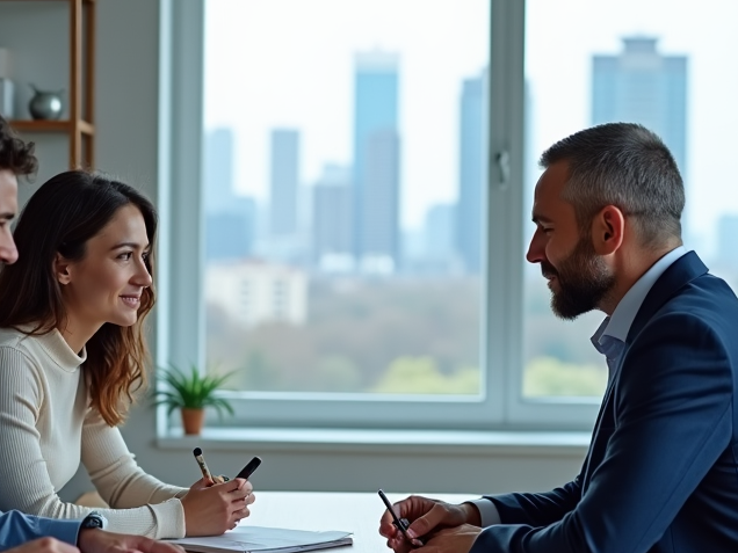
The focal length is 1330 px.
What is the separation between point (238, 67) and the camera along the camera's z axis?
436 centimetres

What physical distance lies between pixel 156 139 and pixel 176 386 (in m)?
0.76

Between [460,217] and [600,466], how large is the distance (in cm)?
252

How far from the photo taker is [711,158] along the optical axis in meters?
4.40

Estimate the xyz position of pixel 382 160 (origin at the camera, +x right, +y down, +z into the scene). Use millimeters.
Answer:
(43, -382, 4391)

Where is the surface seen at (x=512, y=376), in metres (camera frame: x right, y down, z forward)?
(0.46, 0.32, 4.33)

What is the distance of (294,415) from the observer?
170 inches

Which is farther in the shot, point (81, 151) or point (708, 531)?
point (81, 151)

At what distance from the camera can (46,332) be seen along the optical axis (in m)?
2.33

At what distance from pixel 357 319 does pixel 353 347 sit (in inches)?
3.7

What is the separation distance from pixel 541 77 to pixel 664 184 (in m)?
2.18

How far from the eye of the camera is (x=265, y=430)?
423 cm

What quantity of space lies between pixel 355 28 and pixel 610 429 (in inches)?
101

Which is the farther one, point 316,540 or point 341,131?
point 341,131

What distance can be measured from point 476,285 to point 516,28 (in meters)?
0.84

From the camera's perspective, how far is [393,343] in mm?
4385

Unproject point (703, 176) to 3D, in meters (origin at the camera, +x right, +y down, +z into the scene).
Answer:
(1.09, -0.32, 4.41)

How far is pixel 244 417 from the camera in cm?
430

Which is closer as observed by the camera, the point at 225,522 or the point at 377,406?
the point at 225,522

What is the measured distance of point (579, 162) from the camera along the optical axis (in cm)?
224

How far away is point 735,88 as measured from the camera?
4.40m
